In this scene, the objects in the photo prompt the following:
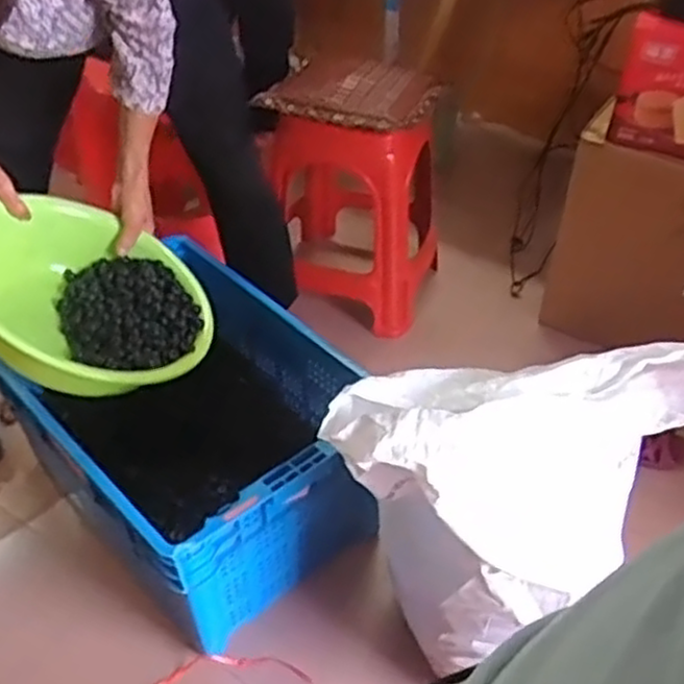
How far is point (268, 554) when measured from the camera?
108.6cm

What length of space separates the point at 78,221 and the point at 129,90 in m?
0.212

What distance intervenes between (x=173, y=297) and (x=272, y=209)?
0.306 metres

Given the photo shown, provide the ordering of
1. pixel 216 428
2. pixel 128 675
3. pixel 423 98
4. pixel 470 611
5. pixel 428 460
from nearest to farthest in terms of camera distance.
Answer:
pixel 428 460 < pixel 470 611 < pixel 128 675 < pixel 216 428 < pixel 423 98

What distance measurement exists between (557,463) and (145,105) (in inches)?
30.13

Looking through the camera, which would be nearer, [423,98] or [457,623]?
[457,623]

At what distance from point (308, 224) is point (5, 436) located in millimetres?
833

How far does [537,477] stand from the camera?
2.518 ft

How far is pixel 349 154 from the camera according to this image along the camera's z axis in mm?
1487

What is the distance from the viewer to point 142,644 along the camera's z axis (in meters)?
1.126

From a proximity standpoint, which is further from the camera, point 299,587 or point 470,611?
point 299,587

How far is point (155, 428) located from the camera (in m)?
1.192

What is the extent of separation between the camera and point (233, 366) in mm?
1204

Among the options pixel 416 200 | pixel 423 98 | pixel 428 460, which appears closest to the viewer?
pixel 428 460

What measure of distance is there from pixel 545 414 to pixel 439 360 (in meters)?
1.072

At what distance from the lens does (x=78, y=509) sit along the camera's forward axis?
51.50 inches

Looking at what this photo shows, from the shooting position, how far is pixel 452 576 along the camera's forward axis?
89.5 centimetres

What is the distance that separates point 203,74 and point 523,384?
78.2 centimetres

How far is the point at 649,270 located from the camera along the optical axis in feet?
5.656

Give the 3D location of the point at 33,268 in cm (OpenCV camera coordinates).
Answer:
(-44.2, -10.3, 117.0)

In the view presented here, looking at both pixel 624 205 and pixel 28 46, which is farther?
pixel 624 205

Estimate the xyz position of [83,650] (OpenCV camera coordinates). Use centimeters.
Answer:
(-37.0, 44.4, 110.8)

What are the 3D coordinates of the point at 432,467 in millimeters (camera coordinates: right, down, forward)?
(83, 115, 695)
